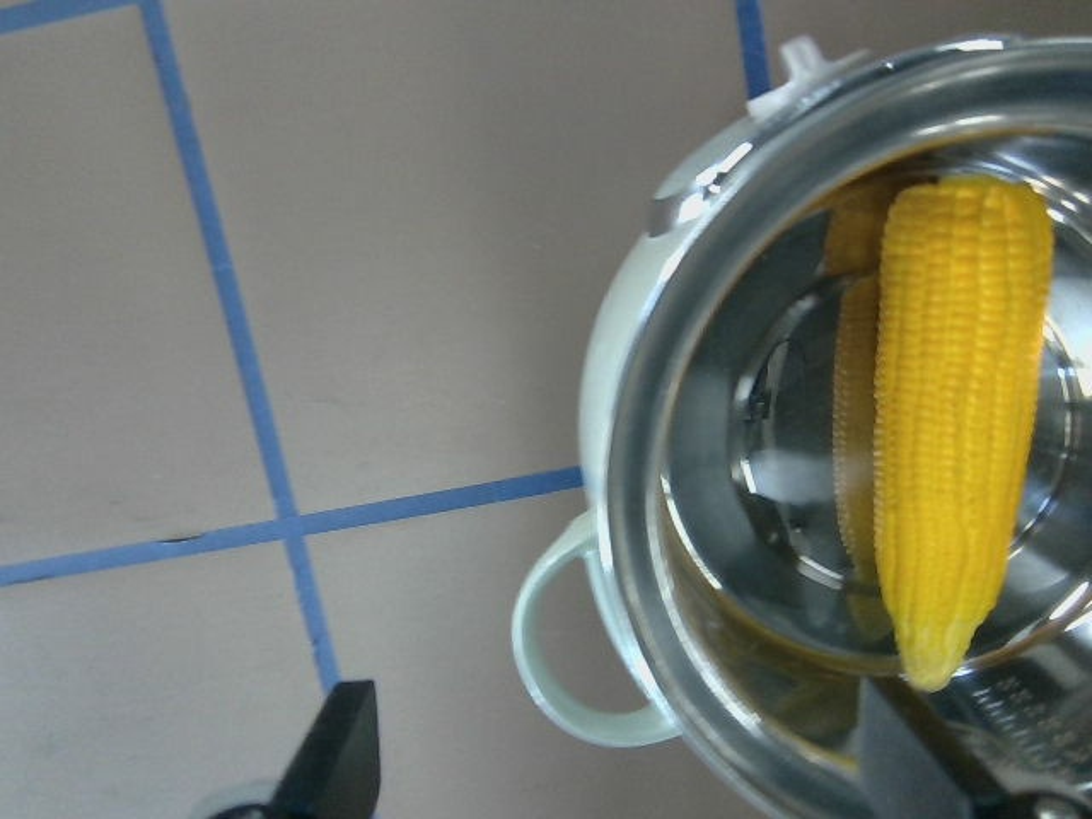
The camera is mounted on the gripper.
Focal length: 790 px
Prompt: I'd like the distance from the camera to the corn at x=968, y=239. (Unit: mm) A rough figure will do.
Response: 238 mm.

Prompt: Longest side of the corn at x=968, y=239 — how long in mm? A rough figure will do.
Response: 169 mm.

